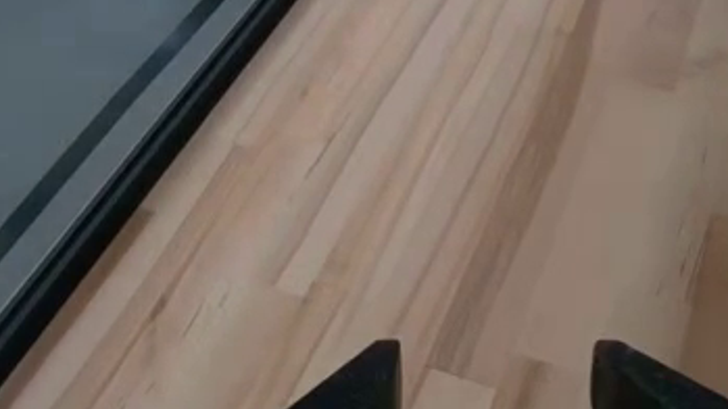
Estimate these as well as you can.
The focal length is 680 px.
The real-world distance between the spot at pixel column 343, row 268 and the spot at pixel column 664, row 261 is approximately 0.208 metres.
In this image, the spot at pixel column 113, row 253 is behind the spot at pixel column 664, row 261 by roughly 0.092 metres.
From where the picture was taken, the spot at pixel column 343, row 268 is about 0.452 metres away.
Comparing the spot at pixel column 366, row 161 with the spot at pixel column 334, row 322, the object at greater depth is the spot at pixel column 366, row 161.
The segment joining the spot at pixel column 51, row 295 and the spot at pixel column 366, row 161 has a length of 0.231 metres.
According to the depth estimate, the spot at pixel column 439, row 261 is 0.440 metres from the camera.
